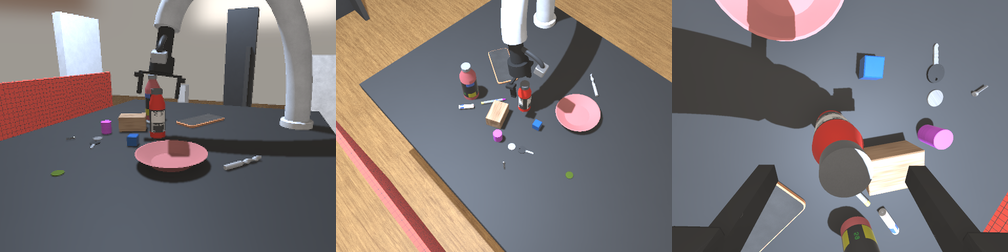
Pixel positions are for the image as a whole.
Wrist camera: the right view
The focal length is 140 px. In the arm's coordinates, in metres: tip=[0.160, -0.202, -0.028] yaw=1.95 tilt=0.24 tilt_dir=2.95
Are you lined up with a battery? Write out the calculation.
Battery: pixel (888, 221)
Going straight down, the gripper lands at: (836, 154)
Gap right in the picture ~ 0.094 m
Gap up in the picture ~ -0.154 m
Picture right, in the arm's axes = (cos(yaw), sin(yaw)) = (cos(1.95), sin(1.95)) = (-0.370, 0.929)
Picture up, in the arm's axes = (-sin(yaw), cos(yaw)) = (-0.929, -0.370)
Move = gap right * picture right + gap up * picture up = 0.094 * (-0.370, 0.929) + (-0.154) * (-0.929, -0.370) = (0.108, 0.144) m
Goal = tip + move = (0.160, -0.202) + (0.108, 0.144) = (0.268, -0.058) m
Distance to move = sqrt(0.108**2 + 0.144**2) = 0.180 m
Lined up (within 0.02 m)? 0.180 >= 0.02, so no
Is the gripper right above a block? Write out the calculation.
Block: pixel (892, 165)
Going straight down, the gripper lands at: (836, 154)
Gap right in the picture ~ 0.075 m
Gap up in the picture ~ -0.034 m
Picture right, in the arm's axes = (cos(yaw), sin(yaw)) = (cos(1.95), sin(1.95)) = (-0.370, 0.929)
Picture up, in the arm's axes = (-sin(yaw), cos(yaw)) = (-0.929, -0.370)
Move = gap right * picture right + gap up * picture up = 0.075 * (-0.370, 0.929) + (-0.034) * (-0.929, -0.370) = (0.004, 0.082) m
Goal = tip + move = (0.160, -0.202) + (0.004, 0.082) = (0.164, -0.120) m
Distance to move = sqrt(0.004**2 + 0.082**2) = 0.082 m
Lined up (within 0.02 m)? 0.082 >= 0.02, so no
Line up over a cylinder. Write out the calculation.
Cylinder: pixel (935, 136)
Going straight down, the gripper lands at: (836, 154)
Gap right in the picture ~ 0.137 m
Gap up in the picture ~ -0.001 m
Picture right, in the arm's axes = (cos(yaw), sin(yaw)) = (cos(1.95), sin(1.95)) = (-0.370, 0.929)
Picture up, in the arm's axes = (-sin(yaw), cos(yaw)) = (-0.929, -0.370)
Move = gap right * picture right + gap up * picture up = 0.137 * (-0.370, 0.929) + (-0.001) * (-0.929, -0.370) = (-0.050, 0.128) m
Goal = tip + move = (0.160, -0.202) + (-0.050, 0.128) = (0.110, -0.074) m
Distance to move = sqrt((-0.050)**2 + 0.128**2) = 0.137 m
Already lined up (within 0.02 m)? 0.137 >= 0.02, so no
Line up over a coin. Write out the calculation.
Coin: pixel (934, 98)
Going straight down, the gripper lands at: (836, 154)
Gap right in the picture ~ 0.155 m
Gap up in the picture ~ 0.048 m
Picture right, in the arm's axes = (cos(yaw), sin(yaw)) = (cos(1.95), sin(1.95)) = (-0.370, 0.929)
Picture up, in the arm's axes = (-sin(yaw), cos(yaw)) = (-0.929, -0.370)
Move = gap right * picture right + gap up * picture up = 0.155 * (-0.370, 0.929) + 0.048 * (-0.929, -0.370) = (-0.102, 0.126) m
Goal = tip + move = (0.160, -0.202) + (-0.102, 0.126) = (0.058, -0.076) m
Distance to move = sqrt((-0.102)**2 + 0.126**2) = 0.162 m
Already lined up (within 0.02 m)? 0.162 >= 0.02, so no
